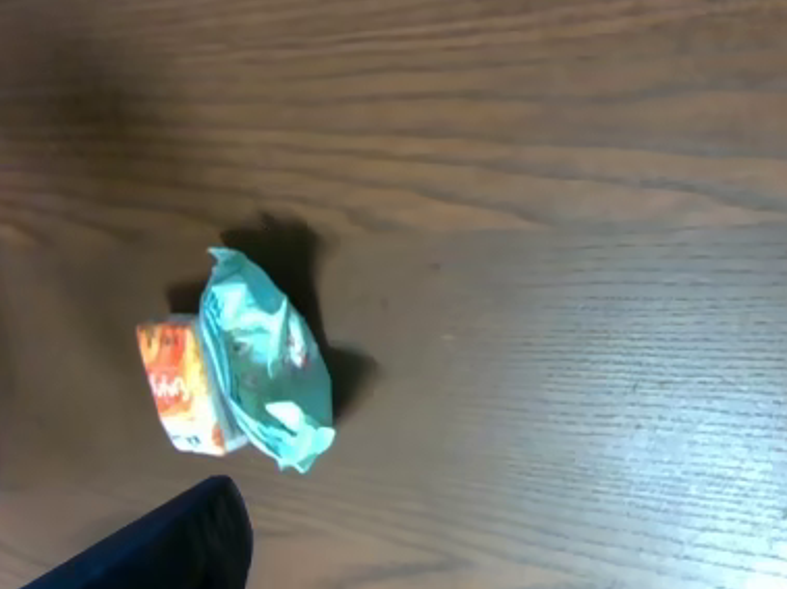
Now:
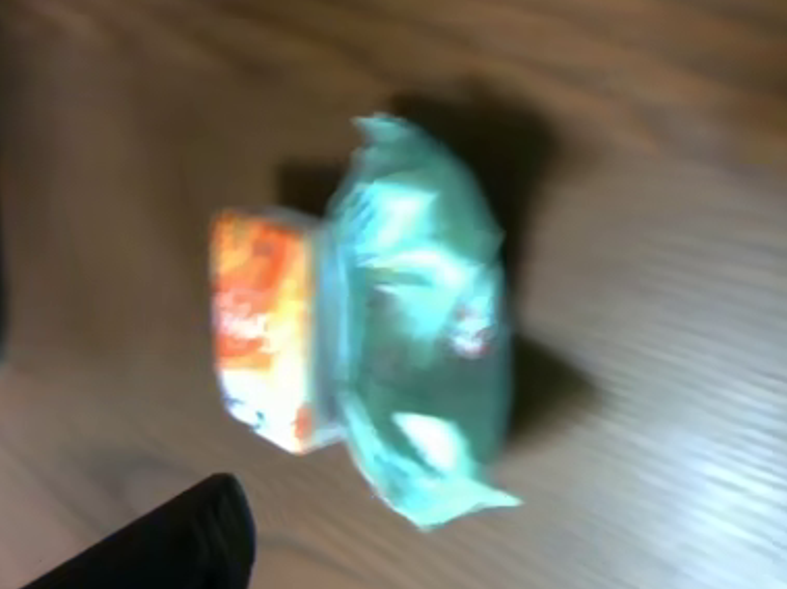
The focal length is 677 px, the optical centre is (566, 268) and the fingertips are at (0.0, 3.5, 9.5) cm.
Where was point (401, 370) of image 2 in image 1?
[260, 381]
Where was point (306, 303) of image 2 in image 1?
[201, 363]
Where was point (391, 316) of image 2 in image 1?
[245, 353]
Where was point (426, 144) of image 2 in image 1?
[243, 256]
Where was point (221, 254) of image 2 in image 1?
[143, 351]
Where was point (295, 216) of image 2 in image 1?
[181, 316]
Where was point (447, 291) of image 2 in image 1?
[273, 333]
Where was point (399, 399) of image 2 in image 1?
[261, 397]
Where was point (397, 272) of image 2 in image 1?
[243, 329]
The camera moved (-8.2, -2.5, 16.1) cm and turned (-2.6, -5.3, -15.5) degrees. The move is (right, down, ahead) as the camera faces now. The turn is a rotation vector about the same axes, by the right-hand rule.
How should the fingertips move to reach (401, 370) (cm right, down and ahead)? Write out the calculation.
Same point in image 1: (260, 381)
Lens distortion: small
Without the rotation = (260, 381) rotated by (2.6, 5.3, 15.5) degrees = (319, 272)
Parallax in y = 272 - 370 = -98 px
Pixels from centre = 272 - 268 = 4 px
Depth = (focal length · move down - pixels from centre · move ahead) / parallax = (677 · (-2.5) - 4 · 16.1) / (-98) = (-1692.5 - 64.4) / (-98) = -1756.9 / (-98) = 17.9 cm
Right of the camera = (x - centre x) · depth / focal length = (401 - 566) · 17.9 / 677 = -4.4 cm
Down from the camera = (y - centre y) · depth / focal length = (370 - 268) · 17.9 / 677 = 2.7 cm
Offset = (right, down, depth) - fingertips = (-4.4, 2.7, 17.9) - (0.0, 3.5, 9.5) = (-4.4, -0.8, 8.4) cm
If I closed now, would that point be between the fingertips? no
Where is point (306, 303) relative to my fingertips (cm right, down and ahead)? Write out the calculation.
Same point in image 1: (201, 363)
Lens distortion: small
Without the rotation = (201, 363) rotated by (2.6, 5.3, 15.5) degrees = (271, 241)
Parallax in y = 241 - 303 = -62 px
Pixels from centre = 241 - 268 = -27 px
Depth = (focal length · move down - pixels from centre · move ahead) / parallax = (677 · (-2.5) - (-27) · 16.1) / (-62) = (-1692.5 - (-434.7)) / (-62) = -1257.8 / (-62) = 20.3 cm
Right of the camera = (x - centre x) · depth / focal length = (306 - 566) · 20.3 / 677 = -7.8 cm
Down from the camera = (y - centre y) · depth / focal length = (303 - 268) · 20.3 / 677 = 1.0 cm
Offset = (right, down, depth) - fingertips = (-7.8, 1.0, 20.3) - (0.0, 3.5, 9.5) = (-7.8, -2.5, 10.8) cm
If I closed now, would that point be between the fingertips? no
